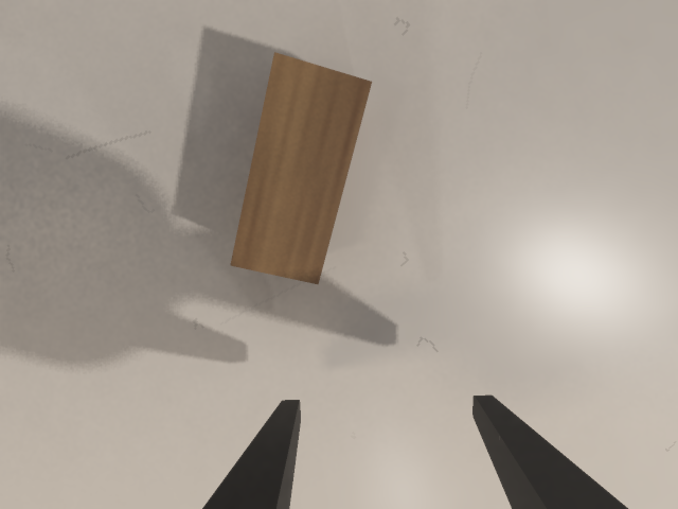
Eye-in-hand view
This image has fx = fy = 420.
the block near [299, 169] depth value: 0.096 m
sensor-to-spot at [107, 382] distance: 0.131 m
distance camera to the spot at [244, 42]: 0.109 m
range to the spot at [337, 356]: 0.136 m
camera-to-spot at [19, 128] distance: 0.109 m
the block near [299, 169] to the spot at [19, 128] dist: 0.076 m
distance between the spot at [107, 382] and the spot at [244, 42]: 0.108 m
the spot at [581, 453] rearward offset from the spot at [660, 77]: 0.036 m
